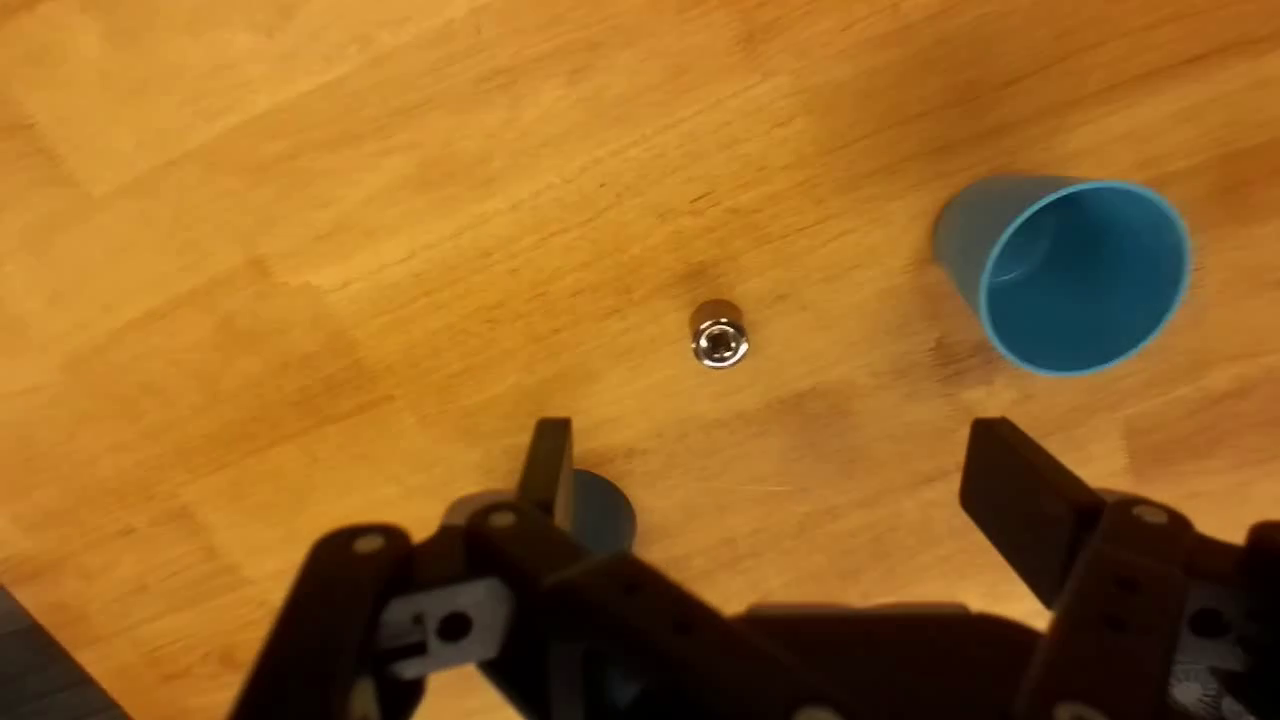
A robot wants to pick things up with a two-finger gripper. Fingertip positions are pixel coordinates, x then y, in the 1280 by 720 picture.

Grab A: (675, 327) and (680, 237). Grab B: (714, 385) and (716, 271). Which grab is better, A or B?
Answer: B

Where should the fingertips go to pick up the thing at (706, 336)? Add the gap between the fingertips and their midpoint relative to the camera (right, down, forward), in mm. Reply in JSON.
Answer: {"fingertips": [[671, 336], [765, 323]], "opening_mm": 48, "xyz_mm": [39, -17, 370]}

